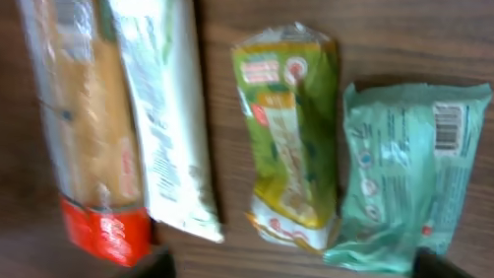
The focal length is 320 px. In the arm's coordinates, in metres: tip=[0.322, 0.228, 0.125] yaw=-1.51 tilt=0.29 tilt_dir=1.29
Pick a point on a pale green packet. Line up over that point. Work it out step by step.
Pale green packet: pixel (413, 122)
Spot straight below the gripper: (346, 136)
Gap right in the picture ≈ 0.039 m
Gap up in the picture ≈ 0.019 m
Picture right, in the arm's axes = (cos(yaw), sin(yaw)) = (cos(-1.51), sin(-1.51)) = (0.061, -0.998)
Picture up, in the arm's axes = (-sin(yaw), cos(yaw)) = (0.998, 0.061)
Move = gap right * picture right + gap up * picture up = 0.039 * (0.061, -0.998) + 0.019 * (0.998, 0.061) = (0.021, -0.038) m
Target = tip + move = (0.322, 0.228) + (0.021, -0.038) = (0.343, 0.190) m
Distance to move = sqrt(0.021^2 + (-0.038)^2) = 0.043 m
Already lined up (within 0.02 m)? 0.043 >= 0.02, so no
